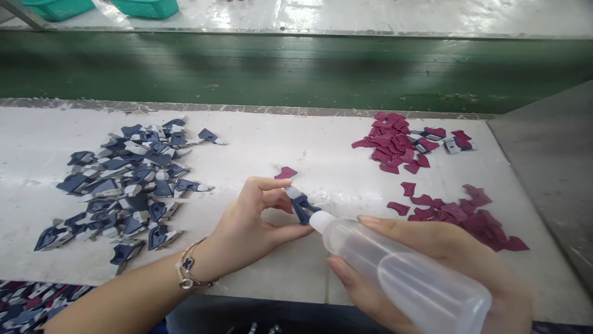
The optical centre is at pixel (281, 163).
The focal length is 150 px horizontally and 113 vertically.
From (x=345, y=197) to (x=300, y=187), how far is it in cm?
7.8

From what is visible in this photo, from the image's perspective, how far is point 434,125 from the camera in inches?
11.65

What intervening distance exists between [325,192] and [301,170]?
0.07 m

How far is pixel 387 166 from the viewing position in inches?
10.50

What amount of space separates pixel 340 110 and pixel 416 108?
180mm

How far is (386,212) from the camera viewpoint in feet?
0.78

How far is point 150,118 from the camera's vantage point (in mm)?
324

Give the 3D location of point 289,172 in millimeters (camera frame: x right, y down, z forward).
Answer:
(14, 20, 248)

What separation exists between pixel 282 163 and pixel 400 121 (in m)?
0.27

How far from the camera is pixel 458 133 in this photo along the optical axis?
11.57 inches

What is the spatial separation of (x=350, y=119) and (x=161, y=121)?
1.350ft

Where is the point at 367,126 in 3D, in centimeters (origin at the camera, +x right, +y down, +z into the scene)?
(18.2, -10.2, 30.5)

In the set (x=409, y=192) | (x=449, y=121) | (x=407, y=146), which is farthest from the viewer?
(x=449, y=121)

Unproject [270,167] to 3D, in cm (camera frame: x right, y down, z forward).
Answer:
(-1.9, 1.2, 27.4)

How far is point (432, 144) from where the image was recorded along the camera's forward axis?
26.5 cm

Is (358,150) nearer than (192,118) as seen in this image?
Yes

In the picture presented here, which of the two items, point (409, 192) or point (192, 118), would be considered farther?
point (192, 118)

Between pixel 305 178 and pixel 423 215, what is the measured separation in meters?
0.20

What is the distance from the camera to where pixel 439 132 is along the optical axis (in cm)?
27.8

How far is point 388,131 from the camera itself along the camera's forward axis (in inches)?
11.47

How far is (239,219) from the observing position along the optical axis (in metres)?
0.13

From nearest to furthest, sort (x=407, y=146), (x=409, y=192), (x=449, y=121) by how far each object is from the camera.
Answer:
(x=409, y=192) < (x=407, y=146) < (x=449, y=121)
